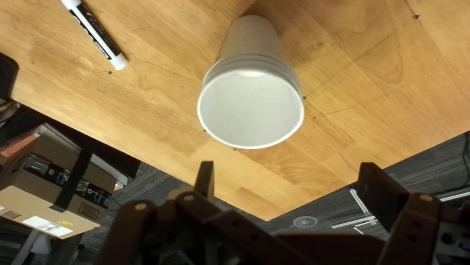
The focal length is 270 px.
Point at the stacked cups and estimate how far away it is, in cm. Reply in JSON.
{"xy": [251, 110], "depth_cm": 25.5}
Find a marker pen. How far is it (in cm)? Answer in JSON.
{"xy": [96, 35], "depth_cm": 31.0}
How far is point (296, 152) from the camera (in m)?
0.464
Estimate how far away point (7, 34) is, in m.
0.333
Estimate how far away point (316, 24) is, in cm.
30.5
